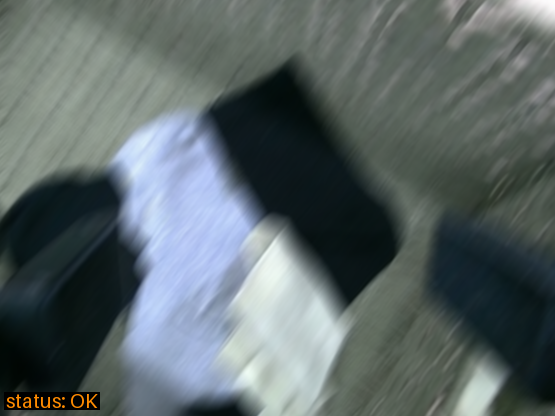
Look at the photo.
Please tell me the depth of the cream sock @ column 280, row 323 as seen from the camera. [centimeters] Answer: 20.5 cm
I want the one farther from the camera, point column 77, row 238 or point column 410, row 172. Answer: point column 410, row 172
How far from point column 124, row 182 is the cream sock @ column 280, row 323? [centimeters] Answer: 12.5 cm
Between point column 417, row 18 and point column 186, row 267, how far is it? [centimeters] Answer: 17.0 cm
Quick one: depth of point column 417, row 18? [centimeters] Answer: 16.9 cm
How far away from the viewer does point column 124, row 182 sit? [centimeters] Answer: 22.4 cm
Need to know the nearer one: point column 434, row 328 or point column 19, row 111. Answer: point column 434, row 328
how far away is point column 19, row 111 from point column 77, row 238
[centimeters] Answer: 24.1 cm
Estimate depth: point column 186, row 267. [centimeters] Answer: 21.7 cm
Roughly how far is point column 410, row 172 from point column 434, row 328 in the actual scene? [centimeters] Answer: 9.9 cm
